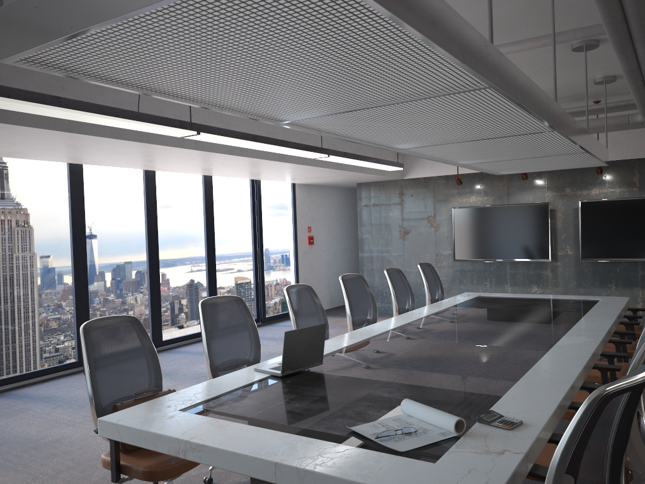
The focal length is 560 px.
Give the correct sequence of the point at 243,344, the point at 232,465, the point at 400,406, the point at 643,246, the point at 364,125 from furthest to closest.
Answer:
1. the point at 643,246
2. the point at 243,344
3. the point at 364,125
4. the point at 400,406
5. the point at 232,465

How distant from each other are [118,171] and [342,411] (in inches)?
229

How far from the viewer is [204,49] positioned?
2079 mm

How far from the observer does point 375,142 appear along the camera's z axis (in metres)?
4.47

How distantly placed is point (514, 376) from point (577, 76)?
15.8 ft

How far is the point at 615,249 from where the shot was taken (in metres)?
8.45

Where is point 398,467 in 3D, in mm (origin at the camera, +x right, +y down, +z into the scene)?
(277, 823, 2036)

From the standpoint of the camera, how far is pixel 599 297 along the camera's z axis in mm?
6401

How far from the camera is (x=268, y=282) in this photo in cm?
1003

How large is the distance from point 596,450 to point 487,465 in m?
0.37

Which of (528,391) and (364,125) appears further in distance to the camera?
(364,125)

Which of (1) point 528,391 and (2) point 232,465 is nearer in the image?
(2) point 232,465

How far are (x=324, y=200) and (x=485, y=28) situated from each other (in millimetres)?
6905

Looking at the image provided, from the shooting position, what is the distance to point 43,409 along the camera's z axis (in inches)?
213

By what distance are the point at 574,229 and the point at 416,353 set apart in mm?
6089

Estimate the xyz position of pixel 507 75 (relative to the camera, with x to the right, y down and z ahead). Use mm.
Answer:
(957, -863, 2892)

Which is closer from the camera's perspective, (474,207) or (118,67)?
(118,67)

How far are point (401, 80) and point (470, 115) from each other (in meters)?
1.04

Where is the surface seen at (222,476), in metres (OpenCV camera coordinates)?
(-0.68, 1.58, 3.76)

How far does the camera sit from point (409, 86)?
8.97 ft

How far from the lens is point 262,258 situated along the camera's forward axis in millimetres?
9885

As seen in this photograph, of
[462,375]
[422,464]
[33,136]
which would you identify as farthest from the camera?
[33,136]

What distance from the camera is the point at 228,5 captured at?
1.69 metres
